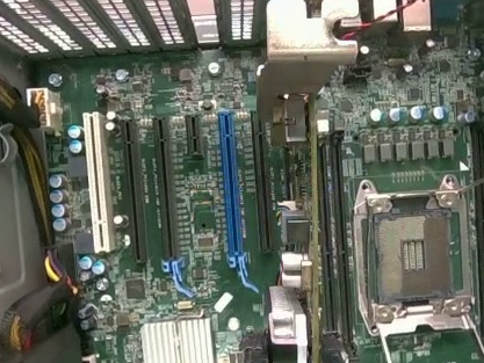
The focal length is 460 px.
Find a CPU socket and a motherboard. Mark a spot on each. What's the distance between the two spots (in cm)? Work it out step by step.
CPU socket: pixel (411, 236), depth: about 29.9 cm
Motherboard: pixel (181, 210), depth: about 29.3 cm
Offset in the image plane: about 15.0 cm
Depth offset = 29.9 - 29.3 = 0.6 cm
Straight-line distance = sqrt(offset in the image plane^2 + depth offset^2) = sqrt(15.0^2 + 0.6^2) = 15.0 cm
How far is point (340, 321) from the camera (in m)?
0.299
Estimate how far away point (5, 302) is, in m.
0.241
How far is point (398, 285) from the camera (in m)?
0.299
